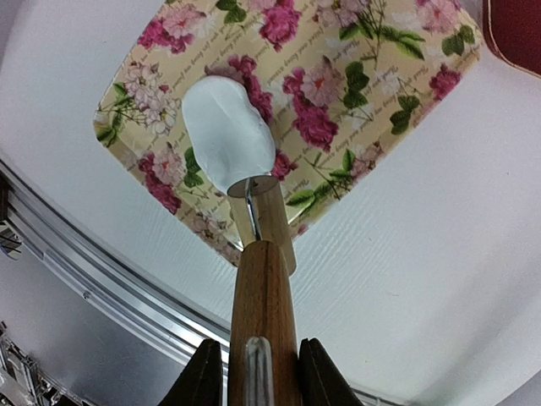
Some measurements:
Prompt: Compare the depth of point (355, 298) and point (325, 110). Which is farther?
Response: point (355, 298)

Prompt: Compare the depth of point (241, 78) and point (164, 337). Which is farther?
Response: point (164, 337)

Prompt: Compare the depth of point (26, 161) and point (136, 50). Which is farther?
Response: point (26, 161)

Prompt: For the log: distance between point (164, 337) and point (136, 50)?
Response: 0.321 meters

Prompt: Estimate depth: point (166, 222).
Response: 0.276 meters

